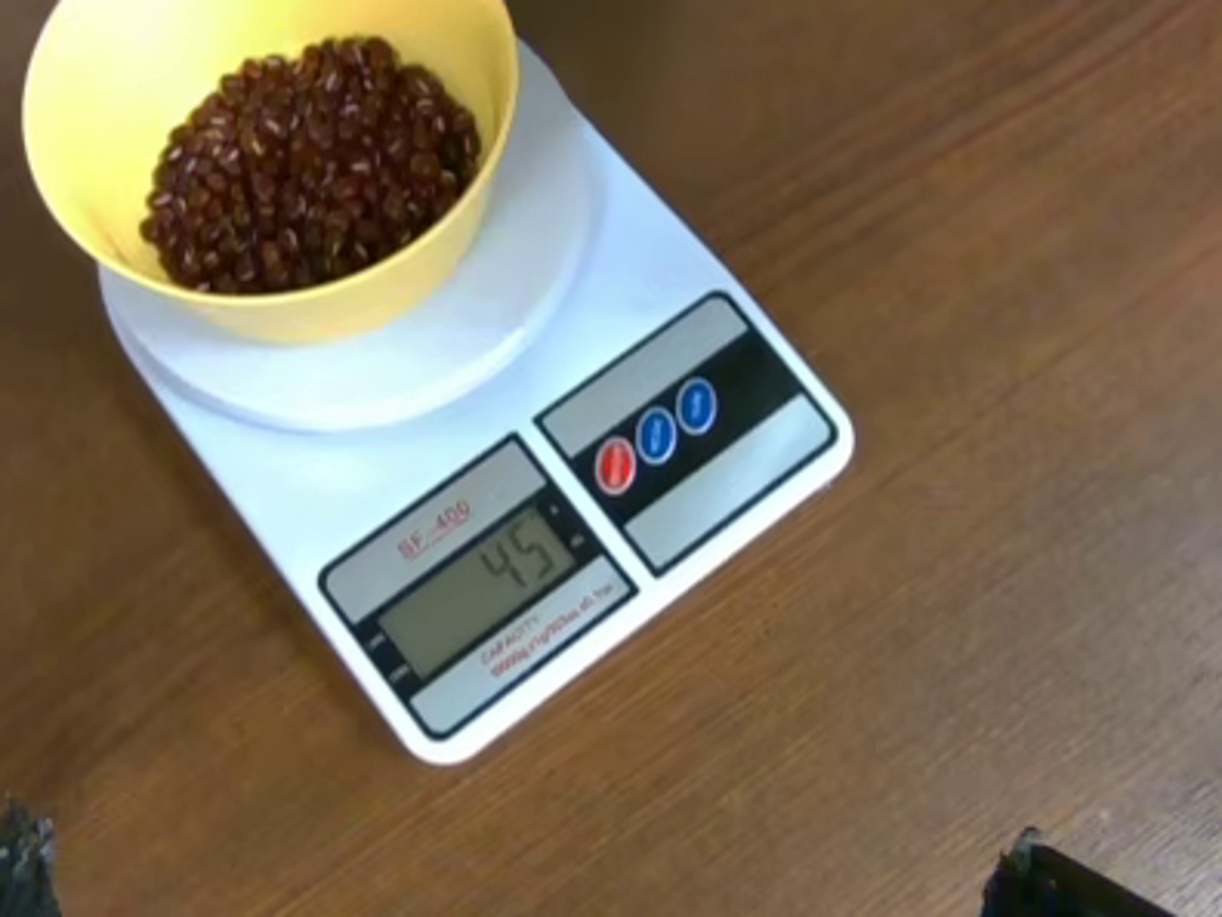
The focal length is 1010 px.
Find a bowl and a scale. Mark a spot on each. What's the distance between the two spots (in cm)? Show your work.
Bowl: at (276, 155), depth ≈ 27.3 cm
Scale: at (467, 470), depth ≈ 27.6 cm
Offset in the image plane ≈ 10.1 cm
Depth offset = 27.6 - 27.3 = 0.3 cm
Total distance = √(offset in the image plane² + depth offset²) = √(10.1² + 0.3²) = 10.1 cm
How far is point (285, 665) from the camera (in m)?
0.284
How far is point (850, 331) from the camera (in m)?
0.308
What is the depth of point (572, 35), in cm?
34.4
